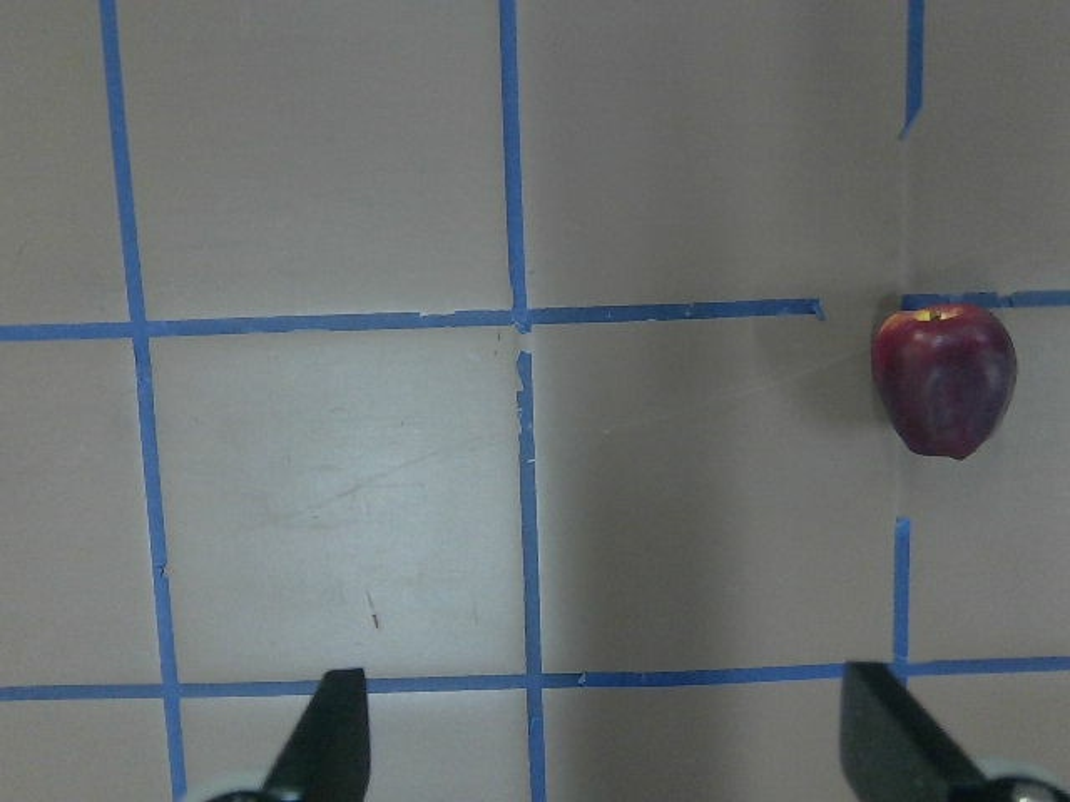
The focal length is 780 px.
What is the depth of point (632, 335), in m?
0.483
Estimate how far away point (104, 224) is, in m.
0.476
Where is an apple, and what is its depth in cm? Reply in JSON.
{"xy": [945, 363], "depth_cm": 42.0}
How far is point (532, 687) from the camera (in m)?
0.510
